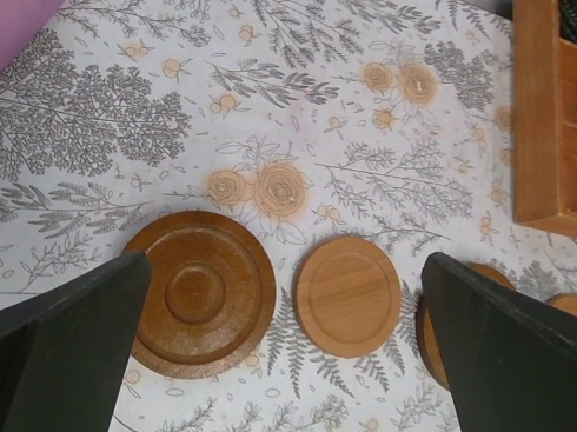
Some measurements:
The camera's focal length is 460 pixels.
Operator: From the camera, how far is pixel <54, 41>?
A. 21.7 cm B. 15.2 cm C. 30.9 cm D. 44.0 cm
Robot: C
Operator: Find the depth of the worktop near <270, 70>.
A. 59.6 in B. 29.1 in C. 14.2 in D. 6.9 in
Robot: C
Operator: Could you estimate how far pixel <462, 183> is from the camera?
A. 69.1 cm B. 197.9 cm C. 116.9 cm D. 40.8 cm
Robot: D
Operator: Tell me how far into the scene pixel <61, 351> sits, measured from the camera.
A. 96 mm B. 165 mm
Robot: A
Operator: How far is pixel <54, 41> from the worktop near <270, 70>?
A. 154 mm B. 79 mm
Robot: A
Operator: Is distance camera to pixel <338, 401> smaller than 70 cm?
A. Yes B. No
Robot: A
